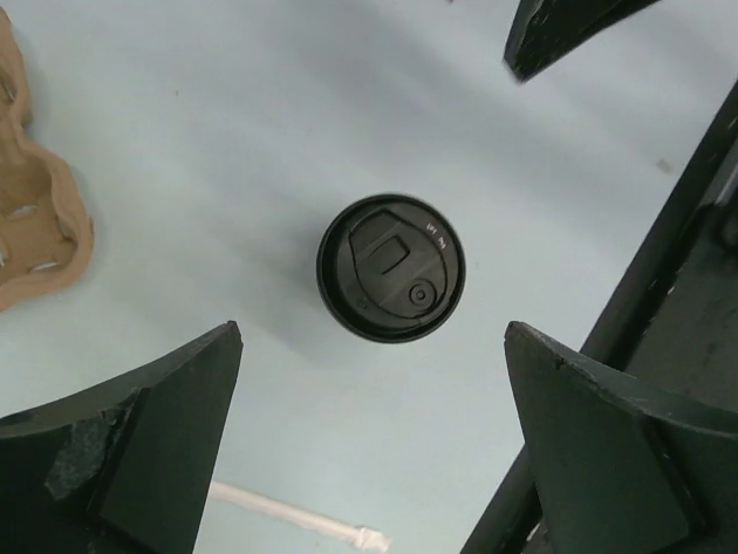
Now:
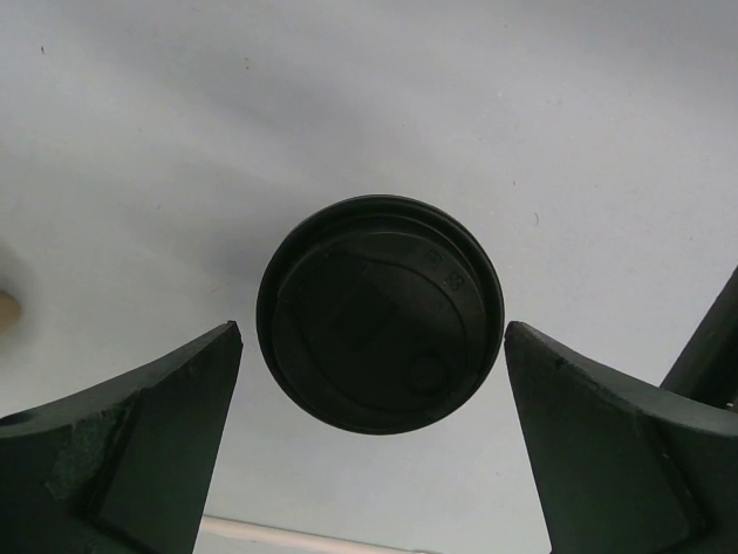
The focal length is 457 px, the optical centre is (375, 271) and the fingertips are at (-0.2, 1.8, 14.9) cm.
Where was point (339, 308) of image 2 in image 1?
[377, 244]
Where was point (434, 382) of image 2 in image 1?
[425, 301]
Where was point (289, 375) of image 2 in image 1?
[339, 285]
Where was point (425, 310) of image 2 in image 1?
[425, 256]
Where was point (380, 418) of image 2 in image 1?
[389, 323]
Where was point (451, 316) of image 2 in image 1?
[439, 264]
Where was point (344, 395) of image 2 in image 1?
[371, 301]
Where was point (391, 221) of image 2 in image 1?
[413, 203]
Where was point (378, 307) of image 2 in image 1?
[400, 248]
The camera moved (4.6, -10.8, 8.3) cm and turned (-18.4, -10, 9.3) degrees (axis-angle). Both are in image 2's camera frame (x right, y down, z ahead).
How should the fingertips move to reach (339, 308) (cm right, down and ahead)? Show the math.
Same point in image 1: (377, 244)
Lens distortion: small
With the camera's turn undone = (377, 244) rotated by (18.4, 10, -9.3) degrees = (444, 80)
Shift in y = 80 - 308 = -228 px
Pixels from centre = 80 - 271 = -191 px
Depth = (focal length * move down - pixels from centre * move ahead) / shift = (457 * (-10.8) - (-191) * 8.3) / (-228) = (-4935.6 - (-1585.3)) / (-228) = -3350.3 / (-228) = 14.7 cm
Right of the camera = (x - centre x) * depth / focal length = (339 - 375) * 14.7 / 457 = -1.2 cm
Down from the camera = (y - centre y) * depth / focal length = (308 - 271) * 14.7 / 457 = 1.2 cm
From the fingertips = (right, down, depth) - fingertips = (-1.2, 1.2, 14.7) - (-0.2, 1.8, 14.9) = (-1.0, -0.6, -0.2) cm
Between the fingers? yes
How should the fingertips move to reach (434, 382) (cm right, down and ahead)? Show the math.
Same point in image 1: (425, 301)
Lens distortion: small
With the camera's turn undone = (425, 301) rotated by (18.4, 10, -9.3) degrees = (504, 134)
Shift in y = 134 - 382 = -248 px
Pixels from centre = 134 - 271 = -137 px
Depth = (focal length * move down - pixels from centre * move ahead) / shift = (457 * (-10.8) - (-137) * 8.3) / (-248) = (-4935.6 - (-1137.1)) / (-248) = -3798.5 / (-248) = 15.3 cm
Right of the camera = (x - centre x) * depth / focal length = (434 - 375) * 15.3 / 457 = 2.0 cm
Down from the camera = (y - centre y) * depth / focal length = (382 - 271) * 15.3 / 457 = 3.7 cm
From the fingertips = (right, down, depth) - fingertips = (2.0, 3.7, 15.3) - (-0.2, 1.8, 14.9) = (2.2, 1.9, 0.4) cm
Between the fingers? maybe
